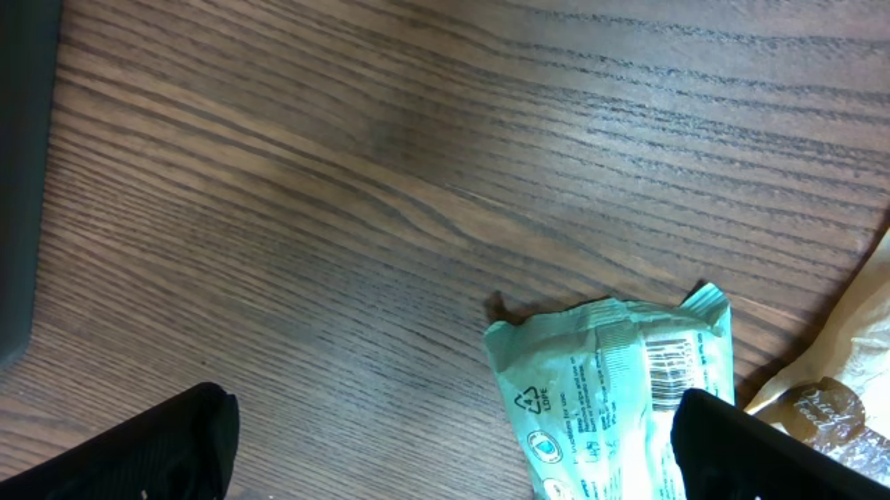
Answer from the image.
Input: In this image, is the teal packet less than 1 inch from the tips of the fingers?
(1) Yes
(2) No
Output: 2
